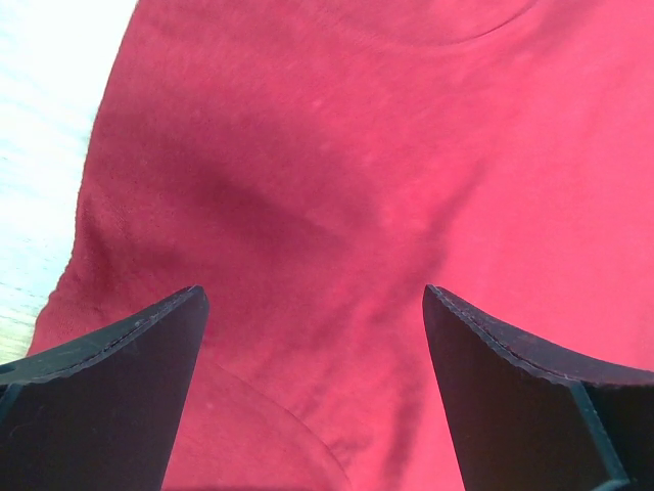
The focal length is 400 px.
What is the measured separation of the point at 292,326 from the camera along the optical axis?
192 mm

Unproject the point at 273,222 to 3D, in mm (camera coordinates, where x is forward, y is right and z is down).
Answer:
(176, -25, -13)

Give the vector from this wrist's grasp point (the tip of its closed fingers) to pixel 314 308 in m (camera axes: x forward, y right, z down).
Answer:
(0.044, -0.002, 0.011)

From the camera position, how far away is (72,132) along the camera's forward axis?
14.4 cm

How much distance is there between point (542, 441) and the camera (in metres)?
0.070

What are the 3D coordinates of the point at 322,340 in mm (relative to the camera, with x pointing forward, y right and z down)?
(199, -4, 44)

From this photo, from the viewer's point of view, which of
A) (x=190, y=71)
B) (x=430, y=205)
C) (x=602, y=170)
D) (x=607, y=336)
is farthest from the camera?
(x=607, y=336)

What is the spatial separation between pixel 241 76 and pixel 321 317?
0.370ft

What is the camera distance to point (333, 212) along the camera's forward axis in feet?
0.600

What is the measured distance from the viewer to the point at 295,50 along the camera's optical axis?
159mm

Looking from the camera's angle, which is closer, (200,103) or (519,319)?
(200,103)

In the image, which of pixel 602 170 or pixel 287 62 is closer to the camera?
pixel 287 62

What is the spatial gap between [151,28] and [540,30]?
172mm

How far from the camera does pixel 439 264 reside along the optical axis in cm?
20.8

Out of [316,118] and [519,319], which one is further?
[519,319]

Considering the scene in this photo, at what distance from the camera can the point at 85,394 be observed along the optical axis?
78 millimetres

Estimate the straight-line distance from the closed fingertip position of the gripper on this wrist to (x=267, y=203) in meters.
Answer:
0.048

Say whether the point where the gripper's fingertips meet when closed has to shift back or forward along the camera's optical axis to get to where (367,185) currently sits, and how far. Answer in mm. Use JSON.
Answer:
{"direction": "forward", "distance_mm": 35}

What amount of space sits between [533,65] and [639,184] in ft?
0.352

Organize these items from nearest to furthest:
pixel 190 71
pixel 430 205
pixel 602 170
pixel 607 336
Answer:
pixel 190 71
pixel 430 205
pixel 602 170
pixel 607 336

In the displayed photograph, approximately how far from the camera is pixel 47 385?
67mm

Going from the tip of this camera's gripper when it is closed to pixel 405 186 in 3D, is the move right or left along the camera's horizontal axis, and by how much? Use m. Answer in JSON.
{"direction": "right", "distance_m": 0.042}

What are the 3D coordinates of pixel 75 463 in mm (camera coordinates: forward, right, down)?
(76, -49, 41)

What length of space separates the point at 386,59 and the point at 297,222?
3.14 inches

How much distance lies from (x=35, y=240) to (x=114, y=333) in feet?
0.270

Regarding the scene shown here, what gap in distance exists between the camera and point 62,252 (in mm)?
154

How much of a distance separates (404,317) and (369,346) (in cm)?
2.4
